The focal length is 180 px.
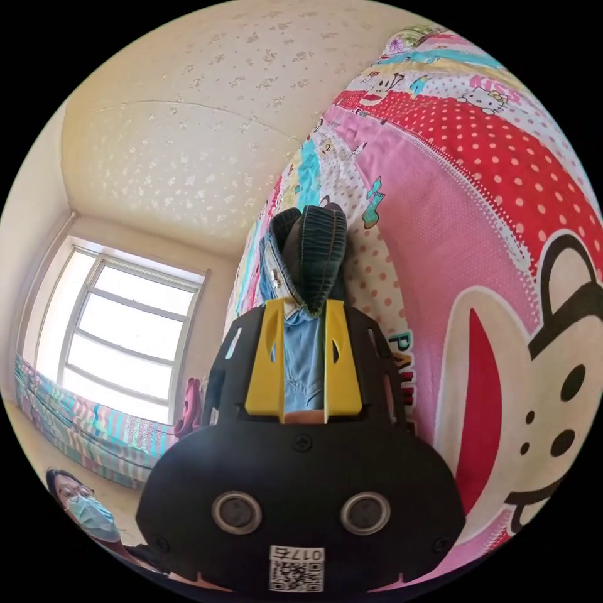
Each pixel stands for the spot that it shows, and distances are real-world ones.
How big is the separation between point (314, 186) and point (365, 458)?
59.6cm

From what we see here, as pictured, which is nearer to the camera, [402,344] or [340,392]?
[340,392]

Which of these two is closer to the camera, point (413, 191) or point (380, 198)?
point (413, 191)

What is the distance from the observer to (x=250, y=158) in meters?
0.97

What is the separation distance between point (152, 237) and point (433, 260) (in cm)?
254.0

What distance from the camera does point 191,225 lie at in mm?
1543

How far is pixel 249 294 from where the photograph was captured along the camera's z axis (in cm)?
80.7

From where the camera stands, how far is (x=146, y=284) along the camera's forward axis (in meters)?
1.62

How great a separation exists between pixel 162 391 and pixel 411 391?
212.1 centimetres

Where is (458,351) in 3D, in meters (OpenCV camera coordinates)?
(0.118, 0.033, 0.099)

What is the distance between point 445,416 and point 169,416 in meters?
2.01

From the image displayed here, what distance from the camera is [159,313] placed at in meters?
1.59

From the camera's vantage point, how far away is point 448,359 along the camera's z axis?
0.342ft

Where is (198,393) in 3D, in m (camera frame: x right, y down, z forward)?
(-0.472, 0.386, 0.662)

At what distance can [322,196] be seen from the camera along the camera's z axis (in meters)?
0.39

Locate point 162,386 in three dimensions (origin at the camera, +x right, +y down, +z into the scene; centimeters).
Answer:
(-144.6, 81.4, 137.8)

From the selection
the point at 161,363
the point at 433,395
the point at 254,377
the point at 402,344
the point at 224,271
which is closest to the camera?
the point at 254,377

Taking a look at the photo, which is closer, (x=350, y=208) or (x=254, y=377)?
(x=254, y=377)

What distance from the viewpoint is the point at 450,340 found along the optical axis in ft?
0.35

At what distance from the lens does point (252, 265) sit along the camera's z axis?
3.307 feet

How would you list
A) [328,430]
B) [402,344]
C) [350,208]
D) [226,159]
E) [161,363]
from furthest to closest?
[161,363] → [226,159] → [350,208] → [402,344] → [328,430]

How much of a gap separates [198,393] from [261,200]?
1470mm

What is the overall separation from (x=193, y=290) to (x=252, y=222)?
1.11 meters
